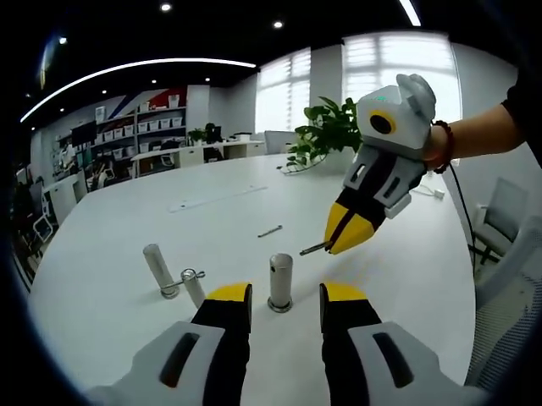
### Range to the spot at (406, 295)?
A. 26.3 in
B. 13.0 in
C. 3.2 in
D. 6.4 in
D

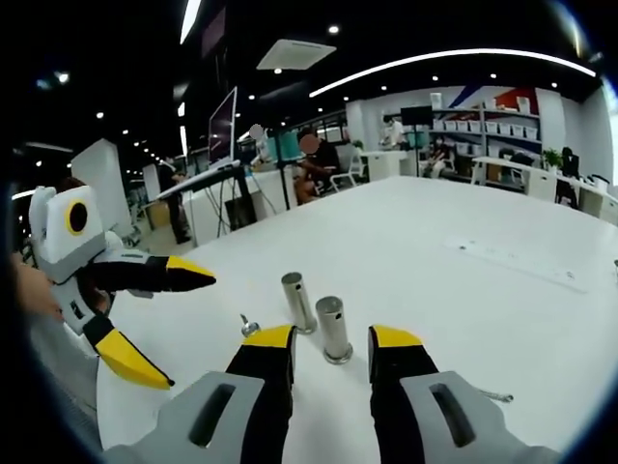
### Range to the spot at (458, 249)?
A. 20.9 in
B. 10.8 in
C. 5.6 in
B

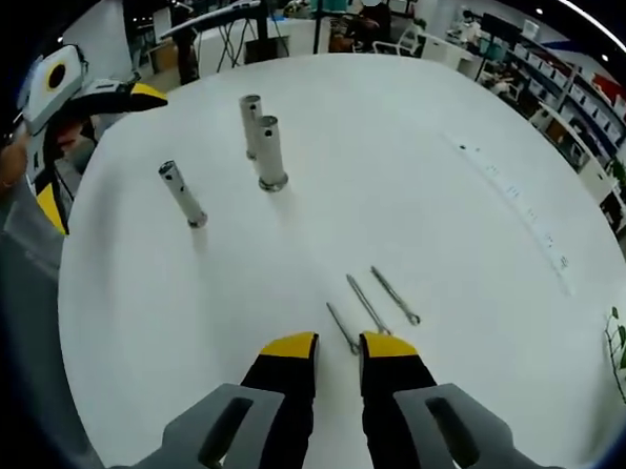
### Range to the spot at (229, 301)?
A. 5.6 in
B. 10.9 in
A

